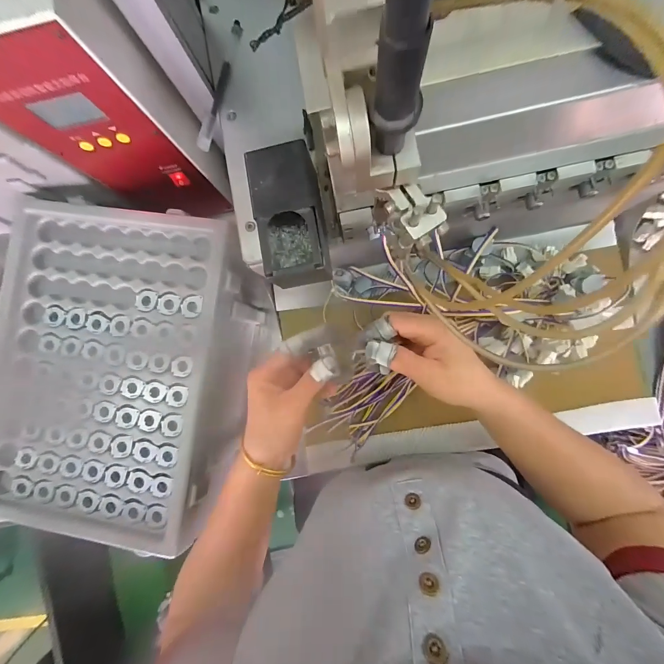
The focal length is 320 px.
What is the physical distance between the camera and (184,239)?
1.278 ft

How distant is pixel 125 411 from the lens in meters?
0.386

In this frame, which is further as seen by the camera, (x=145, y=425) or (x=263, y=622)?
(x=145, y=425)

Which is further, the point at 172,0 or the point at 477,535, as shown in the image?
the point at 172,0

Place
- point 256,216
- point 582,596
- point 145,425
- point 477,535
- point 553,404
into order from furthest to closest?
point 553,404, point 145,425, point 256,216, point 477,535, point 582,596

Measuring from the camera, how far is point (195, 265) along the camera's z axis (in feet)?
1.263

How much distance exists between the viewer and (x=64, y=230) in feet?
1.351

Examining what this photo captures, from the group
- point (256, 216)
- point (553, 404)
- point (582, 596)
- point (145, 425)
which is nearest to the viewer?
point (582, 596)

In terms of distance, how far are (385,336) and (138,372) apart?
0.311 m

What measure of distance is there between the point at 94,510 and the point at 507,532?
1.452 feet

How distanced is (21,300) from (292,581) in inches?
18.35

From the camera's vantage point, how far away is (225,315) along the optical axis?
38.8 cm

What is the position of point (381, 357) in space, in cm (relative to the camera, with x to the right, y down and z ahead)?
(3.9, 2.0, 24.7)

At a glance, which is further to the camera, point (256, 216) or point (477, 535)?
point (256, 216)

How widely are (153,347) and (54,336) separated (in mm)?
136

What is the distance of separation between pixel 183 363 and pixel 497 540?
1.148ft

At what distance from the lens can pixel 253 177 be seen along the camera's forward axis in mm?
272

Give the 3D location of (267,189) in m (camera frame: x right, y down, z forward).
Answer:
(-0.054, -0.121, 0.269)

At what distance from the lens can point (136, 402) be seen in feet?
1.261

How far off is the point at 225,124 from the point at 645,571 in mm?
532

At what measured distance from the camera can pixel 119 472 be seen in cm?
38.0

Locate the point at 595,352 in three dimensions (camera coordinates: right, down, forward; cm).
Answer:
(37.0, 2.8, 44.5)

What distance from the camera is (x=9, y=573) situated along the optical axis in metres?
1.457
